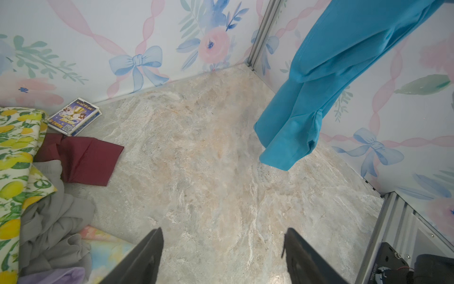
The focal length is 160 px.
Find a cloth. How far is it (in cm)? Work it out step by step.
Position in the image: (87, 156)
Endpoints: (75, 182), (80, 137)
Apparent size = √((80 − 75)² + (182 − 137)²) = 45 px
Real size ≈ 9.5 cm
Depth = focal length × real size / apparent size = 160 × 9.5 / 45 = 33.8 cm
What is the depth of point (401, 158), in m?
0.50
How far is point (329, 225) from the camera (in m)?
0.42
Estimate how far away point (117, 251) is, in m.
0.26
